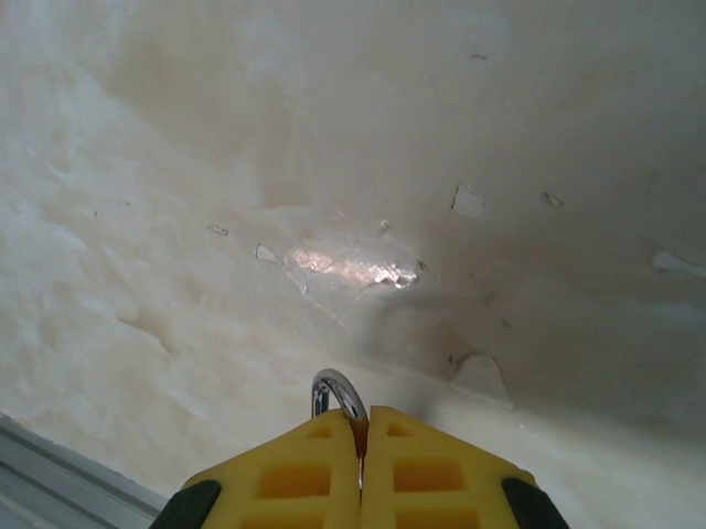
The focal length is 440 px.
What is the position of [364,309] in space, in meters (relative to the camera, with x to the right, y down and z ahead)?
(0.003, 0.010, 0.110)

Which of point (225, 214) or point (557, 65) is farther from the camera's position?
point (225, 214)

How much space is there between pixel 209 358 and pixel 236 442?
0.03m

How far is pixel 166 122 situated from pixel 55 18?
0.148ft

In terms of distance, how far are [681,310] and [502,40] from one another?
6.0 centimetres

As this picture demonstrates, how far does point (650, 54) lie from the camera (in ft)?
0.23

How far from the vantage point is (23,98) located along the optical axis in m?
0.14

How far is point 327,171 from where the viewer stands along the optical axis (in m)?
0.10

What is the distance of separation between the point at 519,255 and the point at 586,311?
0.02m

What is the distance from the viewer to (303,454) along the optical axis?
71 millimetres

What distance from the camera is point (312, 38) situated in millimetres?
93

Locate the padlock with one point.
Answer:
[329, 380]

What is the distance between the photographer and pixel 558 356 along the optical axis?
9.3 cm

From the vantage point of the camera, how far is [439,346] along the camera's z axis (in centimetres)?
10.4

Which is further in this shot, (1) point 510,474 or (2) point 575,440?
(2) point 575,440

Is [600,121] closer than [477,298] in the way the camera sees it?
Yes

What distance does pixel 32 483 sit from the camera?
0.776ft

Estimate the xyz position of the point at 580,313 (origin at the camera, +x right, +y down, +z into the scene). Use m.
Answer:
(0.047, 0.009, 0.089)
